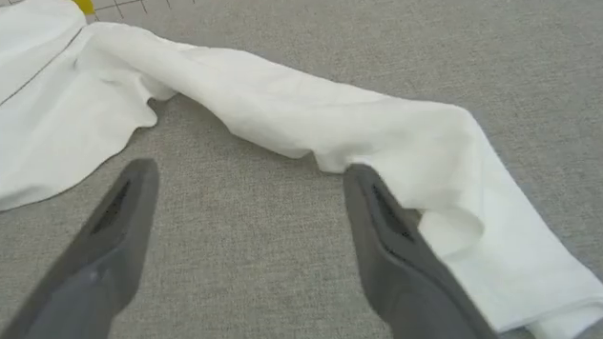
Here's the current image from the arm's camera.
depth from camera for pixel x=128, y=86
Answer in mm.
roughly 270 millimetres
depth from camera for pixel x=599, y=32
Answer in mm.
roughly 288 millimetres
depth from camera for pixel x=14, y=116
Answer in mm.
roughly 255 millimetres
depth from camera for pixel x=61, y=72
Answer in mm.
roughly 280 millimetres
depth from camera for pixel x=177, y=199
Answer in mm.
roughly 221 millimetres
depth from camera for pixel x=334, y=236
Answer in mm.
roughly 202 millimetres
